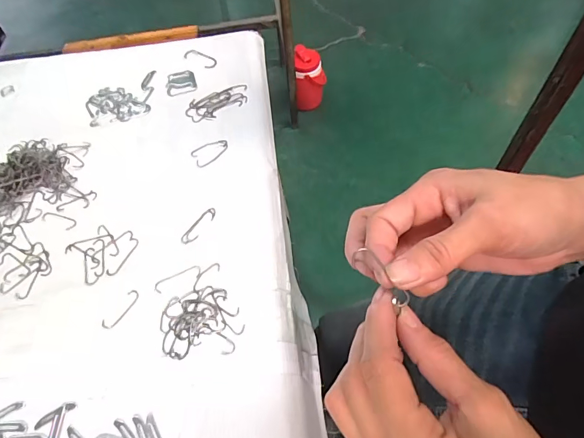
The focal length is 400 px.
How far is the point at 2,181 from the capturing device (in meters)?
0.406

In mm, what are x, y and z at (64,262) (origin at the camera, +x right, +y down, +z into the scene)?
(-217, 41, 381)

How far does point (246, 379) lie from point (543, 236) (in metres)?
0.234

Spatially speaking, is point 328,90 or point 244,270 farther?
point 328,90

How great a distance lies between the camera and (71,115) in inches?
19.02

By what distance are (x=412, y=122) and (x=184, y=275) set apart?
1410 mm

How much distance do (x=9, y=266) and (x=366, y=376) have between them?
36.2cm

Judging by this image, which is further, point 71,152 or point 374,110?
point 374,110

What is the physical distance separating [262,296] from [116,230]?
16.4cm

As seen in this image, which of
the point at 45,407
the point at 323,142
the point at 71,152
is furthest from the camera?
the point at 323,142

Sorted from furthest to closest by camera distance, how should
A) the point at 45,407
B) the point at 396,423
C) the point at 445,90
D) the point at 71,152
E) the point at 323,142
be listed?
the point at 445,90 > the point at 323,142 > the point at 71,152 > the point at 45,407 > the point at 396,423

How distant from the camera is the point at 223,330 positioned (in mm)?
342

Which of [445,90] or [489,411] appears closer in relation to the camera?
[489,411]

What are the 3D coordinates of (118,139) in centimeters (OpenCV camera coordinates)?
(-19.7, -9.0, 45.7)

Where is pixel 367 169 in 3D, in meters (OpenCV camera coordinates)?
(0.273, -0.178, 1.449)

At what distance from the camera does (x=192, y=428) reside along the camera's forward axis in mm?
303

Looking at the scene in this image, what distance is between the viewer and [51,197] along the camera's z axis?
418 millimetres

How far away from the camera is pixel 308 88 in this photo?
4.678 feet

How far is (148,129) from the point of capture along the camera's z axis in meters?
0.466

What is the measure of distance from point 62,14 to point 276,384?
1.741 meters

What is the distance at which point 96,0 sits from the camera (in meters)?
1.560

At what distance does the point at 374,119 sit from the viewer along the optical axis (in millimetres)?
1582

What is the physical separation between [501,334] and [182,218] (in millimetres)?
311
